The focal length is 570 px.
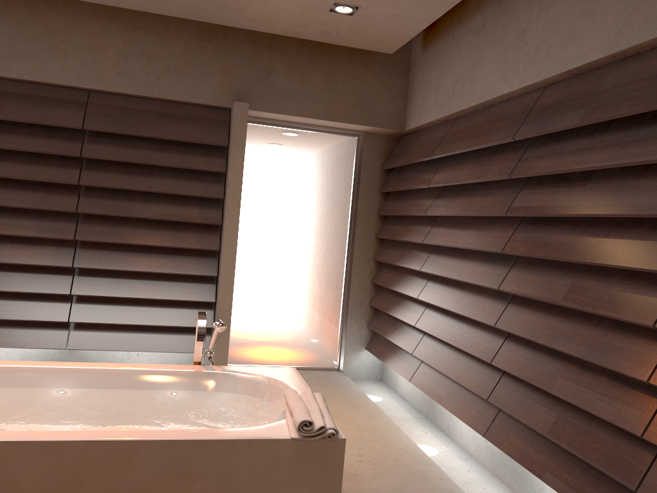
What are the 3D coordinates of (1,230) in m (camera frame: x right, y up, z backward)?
(-2.17, 0.10, -3.78)

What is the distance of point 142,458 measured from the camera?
5.69ft

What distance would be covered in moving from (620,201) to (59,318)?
349 centimetres

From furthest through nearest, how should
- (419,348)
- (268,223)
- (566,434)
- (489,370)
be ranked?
(268,223) → (419,348) → (489,370) → (566,434)

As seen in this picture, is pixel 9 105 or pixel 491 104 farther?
pixel 9 105

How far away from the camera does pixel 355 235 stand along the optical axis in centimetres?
472

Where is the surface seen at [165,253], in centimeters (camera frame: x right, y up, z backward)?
(-118, -5, -411)

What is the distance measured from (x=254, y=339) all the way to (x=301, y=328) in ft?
1.29

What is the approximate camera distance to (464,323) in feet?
10.9

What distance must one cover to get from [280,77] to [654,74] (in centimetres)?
272

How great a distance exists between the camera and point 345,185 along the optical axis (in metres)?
4.71

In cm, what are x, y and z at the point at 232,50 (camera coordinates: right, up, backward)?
(-70, 143, -415)

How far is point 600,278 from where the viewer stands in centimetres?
228

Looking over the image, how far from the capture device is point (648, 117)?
2.14m

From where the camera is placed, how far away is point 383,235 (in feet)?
15.0

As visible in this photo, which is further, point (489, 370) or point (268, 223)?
point (268, 223)

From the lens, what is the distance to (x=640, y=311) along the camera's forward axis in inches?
78.8

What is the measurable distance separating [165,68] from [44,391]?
252 cm

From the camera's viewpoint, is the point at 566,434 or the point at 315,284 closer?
the point at 566,434

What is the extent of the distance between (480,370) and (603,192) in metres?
1.24

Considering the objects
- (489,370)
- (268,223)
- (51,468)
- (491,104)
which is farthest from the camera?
(268,223)

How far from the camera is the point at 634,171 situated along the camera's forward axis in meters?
2.18

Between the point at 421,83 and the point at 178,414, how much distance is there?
9.95 ft
